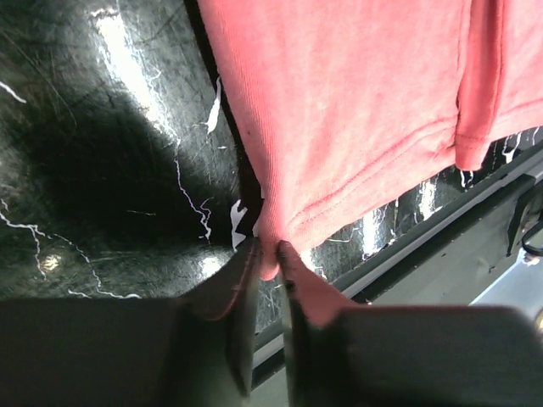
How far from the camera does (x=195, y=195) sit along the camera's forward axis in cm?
12.8

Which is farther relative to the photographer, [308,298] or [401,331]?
[308,298]

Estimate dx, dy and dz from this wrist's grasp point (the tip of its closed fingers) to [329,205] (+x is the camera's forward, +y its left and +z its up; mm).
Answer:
(15, -30, 20)

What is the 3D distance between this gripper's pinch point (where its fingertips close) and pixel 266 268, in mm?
10

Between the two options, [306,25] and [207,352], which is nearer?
[207,352]

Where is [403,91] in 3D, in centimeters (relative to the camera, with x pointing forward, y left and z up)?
(16.3, -6.5, 5.7)

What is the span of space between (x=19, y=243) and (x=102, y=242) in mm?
23

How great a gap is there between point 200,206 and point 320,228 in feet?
0.21

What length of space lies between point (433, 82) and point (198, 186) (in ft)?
0.45

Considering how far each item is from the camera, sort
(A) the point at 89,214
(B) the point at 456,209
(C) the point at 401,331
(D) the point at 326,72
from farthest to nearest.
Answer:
(B) the point at 456,209
(D) the point at 326,72
(A) the point at 89,214
(C) the point at 401,331

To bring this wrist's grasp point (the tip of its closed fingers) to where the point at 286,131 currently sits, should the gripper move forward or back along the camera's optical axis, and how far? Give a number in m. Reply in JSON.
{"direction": "back", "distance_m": 0.021}

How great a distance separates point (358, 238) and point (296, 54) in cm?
11.7

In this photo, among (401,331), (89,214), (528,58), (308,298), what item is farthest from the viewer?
(528,58)

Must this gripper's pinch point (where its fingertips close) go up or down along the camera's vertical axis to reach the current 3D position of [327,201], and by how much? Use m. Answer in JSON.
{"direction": "up", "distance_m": 0.022}

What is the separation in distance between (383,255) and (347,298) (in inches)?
6.63

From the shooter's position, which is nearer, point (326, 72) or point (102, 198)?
point (102, 198)

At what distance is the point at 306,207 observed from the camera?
157 mm

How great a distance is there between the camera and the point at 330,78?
0.13 m

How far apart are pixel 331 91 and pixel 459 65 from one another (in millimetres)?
93

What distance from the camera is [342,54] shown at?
13.3 centimetres

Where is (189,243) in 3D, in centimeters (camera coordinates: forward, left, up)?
(13.5, 3.4, -1.5)

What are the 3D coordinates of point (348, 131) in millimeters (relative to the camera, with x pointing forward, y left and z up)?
(152, -35, 34)

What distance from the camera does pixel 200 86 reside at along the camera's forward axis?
0.368ft

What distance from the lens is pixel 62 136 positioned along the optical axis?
96mm

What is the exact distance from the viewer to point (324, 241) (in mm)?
181

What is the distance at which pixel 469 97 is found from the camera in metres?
0.19

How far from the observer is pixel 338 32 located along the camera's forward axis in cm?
12.7
